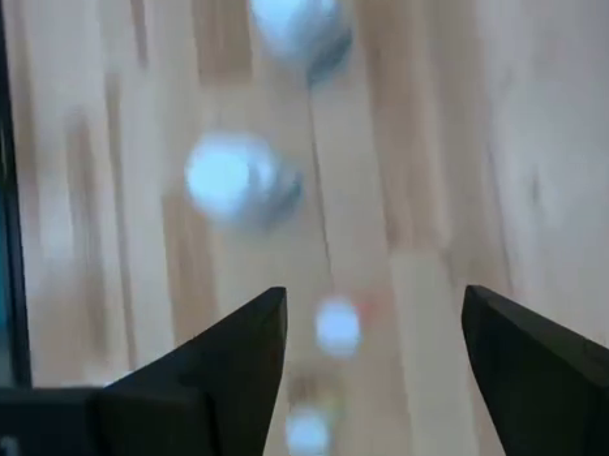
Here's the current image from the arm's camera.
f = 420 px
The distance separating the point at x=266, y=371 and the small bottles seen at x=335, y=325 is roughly 16.6 cm.
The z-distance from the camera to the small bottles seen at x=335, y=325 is 24.5 cm.
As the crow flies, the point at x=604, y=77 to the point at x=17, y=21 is 48.7 cm.
